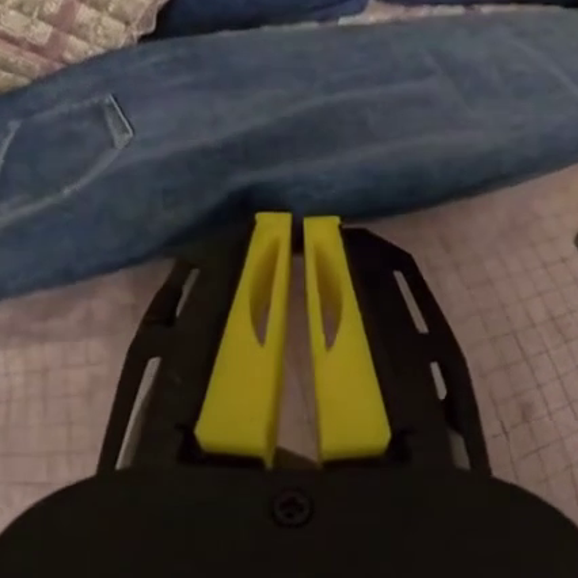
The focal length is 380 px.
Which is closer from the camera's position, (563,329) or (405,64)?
(563,329)

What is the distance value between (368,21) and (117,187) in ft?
1.648

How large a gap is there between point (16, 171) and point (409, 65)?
54.3 centimetres

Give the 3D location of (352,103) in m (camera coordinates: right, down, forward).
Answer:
(0.076, -0.218, 0.412)

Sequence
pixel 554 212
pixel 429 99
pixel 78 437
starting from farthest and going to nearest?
pixel 429 99 → pixel 554 212 → pixel 78 437

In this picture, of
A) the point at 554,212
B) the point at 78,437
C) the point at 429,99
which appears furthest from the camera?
the point at 429,99

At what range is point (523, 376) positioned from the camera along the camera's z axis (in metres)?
0.283

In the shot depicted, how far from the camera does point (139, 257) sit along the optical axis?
1.057ft

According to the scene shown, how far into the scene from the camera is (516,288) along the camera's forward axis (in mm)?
312

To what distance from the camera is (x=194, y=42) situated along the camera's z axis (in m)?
0.469

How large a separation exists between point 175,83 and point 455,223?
38.0 cm

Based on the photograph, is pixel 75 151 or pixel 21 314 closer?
pixel 21 314

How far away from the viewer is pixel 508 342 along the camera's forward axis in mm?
295

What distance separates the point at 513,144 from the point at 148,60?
0.495 m

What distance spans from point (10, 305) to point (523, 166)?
567mm

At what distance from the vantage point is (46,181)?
1.251ft

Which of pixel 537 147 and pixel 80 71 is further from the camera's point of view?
pixel 80 71

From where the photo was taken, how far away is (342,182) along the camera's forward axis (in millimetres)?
353

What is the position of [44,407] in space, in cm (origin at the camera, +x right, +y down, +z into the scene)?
(-21.1, 11.2, 29.1)

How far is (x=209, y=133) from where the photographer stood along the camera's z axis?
15.31 inches

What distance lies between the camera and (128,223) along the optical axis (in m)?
0.338

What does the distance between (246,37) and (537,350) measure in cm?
55.2

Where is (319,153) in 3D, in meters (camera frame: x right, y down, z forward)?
(0.031, -0.137, 0.371)
